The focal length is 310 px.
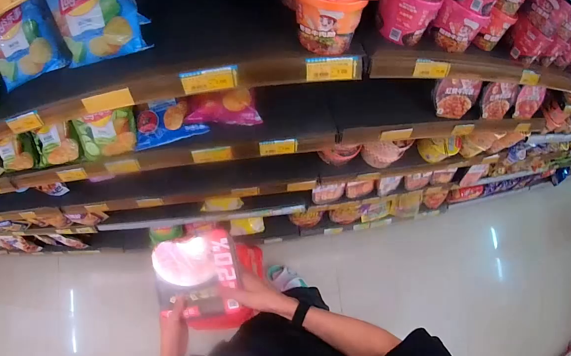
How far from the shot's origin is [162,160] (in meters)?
0.68

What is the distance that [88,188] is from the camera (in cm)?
94.5

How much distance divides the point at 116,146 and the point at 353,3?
0.55 m

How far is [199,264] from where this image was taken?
573mm

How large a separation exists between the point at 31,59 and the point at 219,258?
0.54m

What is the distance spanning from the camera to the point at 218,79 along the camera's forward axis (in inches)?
17.81

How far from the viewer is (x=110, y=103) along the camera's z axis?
421mm

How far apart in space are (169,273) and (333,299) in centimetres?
119.7

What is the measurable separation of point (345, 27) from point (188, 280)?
0.53 meters

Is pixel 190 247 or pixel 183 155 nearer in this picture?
pixel 190 247

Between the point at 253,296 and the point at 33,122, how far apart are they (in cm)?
53.5

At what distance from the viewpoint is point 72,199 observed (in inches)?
37.70

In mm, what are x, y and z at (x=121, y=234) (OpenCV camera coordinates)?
(-780, 277, 1289)

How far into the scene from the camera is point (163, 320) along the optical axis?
1.672ft

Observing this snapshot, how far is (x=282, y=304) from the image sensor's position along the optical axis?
51.3 cm

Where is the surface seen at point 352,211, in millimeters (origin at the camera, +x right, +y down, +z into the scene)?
(314, 152, 1376)

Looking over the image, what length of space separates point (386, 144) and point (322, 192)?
401 mm

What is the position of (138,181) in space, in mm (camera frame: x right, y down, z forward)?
(-548, 14, 1043)

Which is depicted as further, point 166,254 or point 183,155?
point 183,155

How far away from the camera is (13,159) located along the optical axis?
0.54 meters
